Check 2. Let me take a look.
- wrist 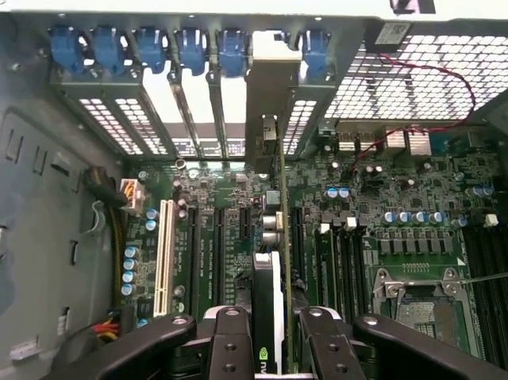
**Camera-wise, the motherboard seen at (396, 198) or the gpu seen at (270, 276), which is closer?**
Should be the gpu.

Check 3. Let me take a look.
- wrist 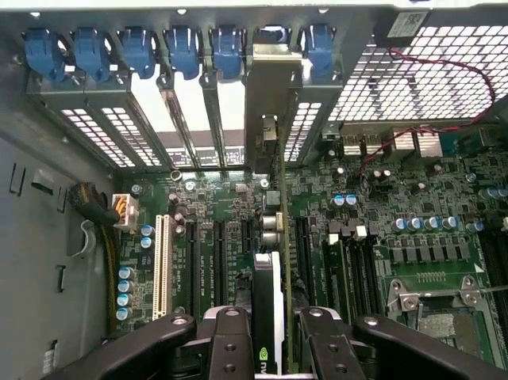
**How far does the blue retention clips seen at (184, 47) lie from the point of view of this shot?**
Roughly 13.4 centimeters from the viewpoint.

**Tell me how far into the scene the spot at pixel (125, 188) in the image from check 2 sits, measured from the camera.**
It's 22.9 centimeters away.

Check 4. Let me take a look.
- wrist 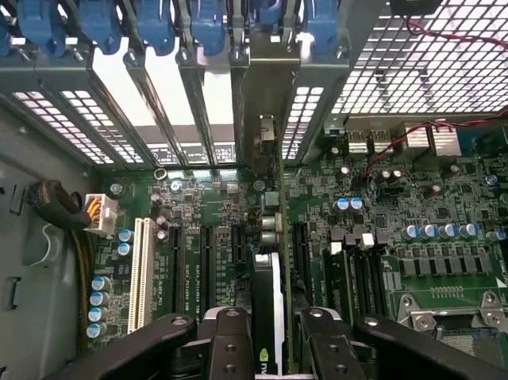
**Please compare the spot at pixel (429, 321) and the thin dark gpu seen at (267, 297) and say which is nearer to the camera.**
The thin dark gpu seen at (267, 297) is the nearer one.

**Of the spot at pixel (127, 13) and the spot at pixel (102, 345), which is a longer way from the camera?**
That's the spot at pixel (102, 345).

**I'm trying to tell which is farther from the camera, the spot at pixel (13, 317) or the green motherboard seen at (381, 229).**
The green motherboard seen at (381, 229) is farther.

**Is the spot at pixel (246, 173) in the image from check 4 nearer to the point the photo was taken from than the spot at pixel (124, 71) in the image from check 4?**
No

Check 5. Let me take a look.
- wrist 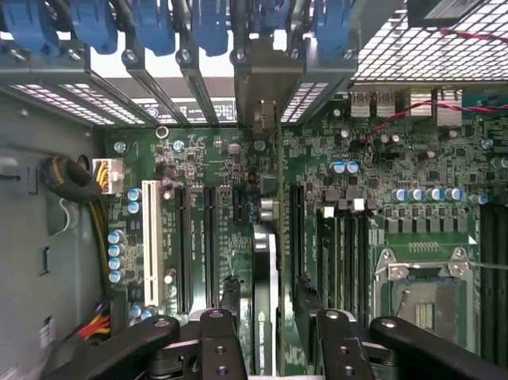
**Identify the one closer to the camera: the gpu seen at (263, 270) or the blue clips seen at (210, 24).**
The blue clips is closest.

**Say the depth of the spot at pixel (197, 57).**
Somewhere near 11.6 centimeters.

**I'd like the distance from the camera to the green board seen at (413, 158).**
Close to 23.0 centimeters.

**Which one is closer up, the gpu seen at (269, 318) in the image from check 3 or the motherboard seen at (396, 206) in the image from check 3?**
The gpu, I think.

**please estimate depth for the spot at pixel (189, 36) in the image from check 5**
Estimated at 11.1 centimeters.

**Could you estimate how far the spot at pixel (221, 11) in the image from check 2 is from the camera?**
Depth: 12.4 centimeters.

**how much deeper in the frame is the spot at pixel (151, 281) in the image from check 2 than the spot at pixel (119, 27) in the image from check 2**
It's 9.1 centimeters farther away.

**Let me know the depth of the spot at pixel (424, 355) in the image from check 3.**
The spot at pixel (424, 355) in the image from check 3 sits about 8.2 centimeters away.

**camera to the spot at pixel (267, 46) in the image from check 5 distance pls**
Close to 11.6 centimeters.

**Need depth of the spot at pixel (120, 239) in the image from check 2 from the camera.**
Depth: 24.0 centimeters.

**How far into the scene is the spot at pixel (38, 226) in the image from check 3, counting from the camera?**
Roughly 15.1 centimeters.

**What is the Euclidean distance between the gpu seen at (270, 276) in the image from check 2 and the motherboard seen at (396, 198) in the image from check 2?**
It's about 18.3 centimeters.

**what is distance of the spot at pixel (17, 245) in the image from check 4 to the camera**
Depth: 14.6 centimeters.

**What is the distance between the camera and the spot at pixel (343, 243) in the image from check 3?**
It's 22.4 centimeters away.

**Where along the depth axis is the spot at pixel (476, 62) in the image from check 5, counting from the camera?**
It's about 16.5 centimeters away.

